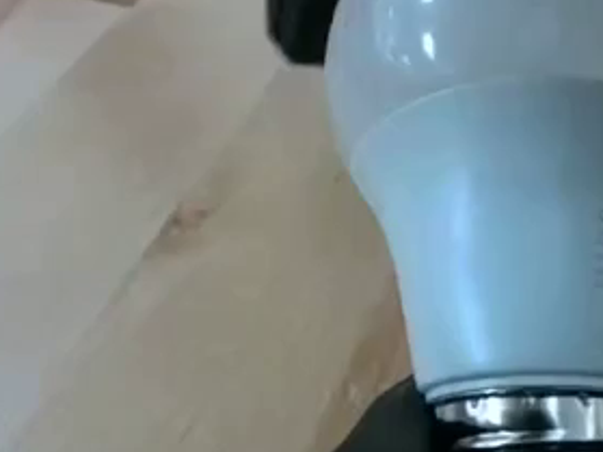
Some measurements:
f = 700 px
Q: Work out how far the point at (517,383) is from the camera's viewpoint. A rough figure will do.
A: I'd estimate 79 mm.
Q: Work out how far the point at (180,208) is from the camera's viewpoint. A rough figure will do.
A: I'd estimate 118 mm.
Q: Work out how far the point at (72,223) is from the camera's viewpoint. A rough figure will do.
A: I'd estimate 120 mm.
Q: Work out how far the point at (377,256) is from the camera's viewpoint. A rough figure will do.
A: I'd estimate 106 mm.
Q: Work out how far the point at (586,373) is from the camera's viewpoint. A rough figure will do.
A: I'd estimate 77 mm.
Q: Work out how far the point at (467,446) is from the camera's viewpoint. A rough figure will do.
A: I'd estimate 79 mm.
